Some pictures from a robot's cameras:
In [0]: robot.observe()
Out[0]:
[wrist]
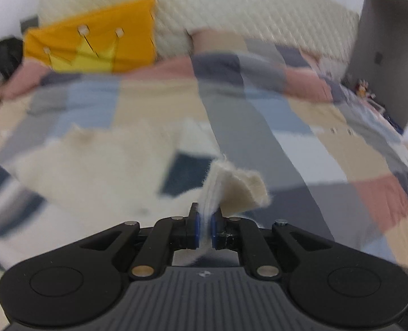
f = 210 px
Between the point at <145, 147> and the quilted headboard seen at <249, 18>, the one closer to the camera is the point at <145, 147>.
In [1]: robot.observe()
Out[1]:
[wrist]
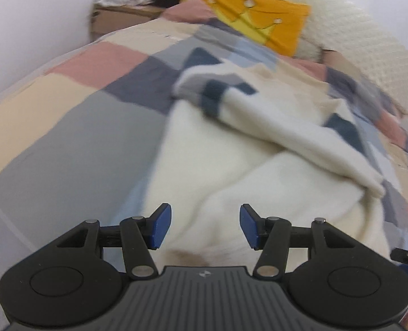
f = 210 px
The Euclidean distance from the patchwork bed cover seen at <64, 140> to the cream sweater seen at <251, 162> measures 27 centimetres.
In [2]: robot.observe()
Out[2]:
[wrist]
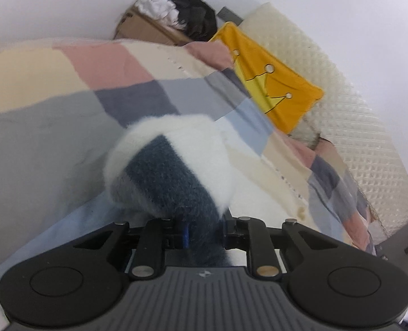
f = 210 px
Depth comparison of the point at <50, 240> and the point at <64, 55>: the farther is the point at <64, 55>.
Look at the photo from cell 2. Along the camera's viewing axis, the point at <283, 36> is 99 centimetres out.
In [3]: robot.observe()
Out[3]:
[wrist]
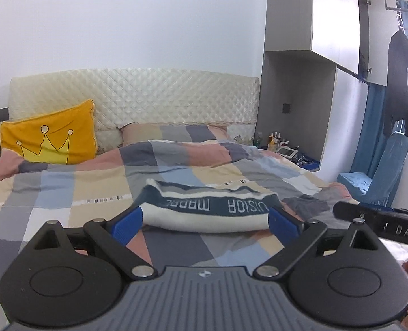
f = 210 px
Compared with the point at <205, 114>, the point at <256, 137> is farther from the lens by 27 centimetres.
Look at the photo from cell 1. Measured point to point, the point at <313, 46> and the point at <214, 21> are 60 centimetres apart.
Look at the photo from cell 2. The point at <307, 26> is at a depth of 99 centimetres.
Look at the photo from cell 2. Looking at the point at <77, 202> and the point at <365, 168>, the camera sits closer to the point at <77, 202>.
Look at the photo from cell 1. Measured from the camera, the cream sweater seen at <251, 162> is 30 centimetres away.
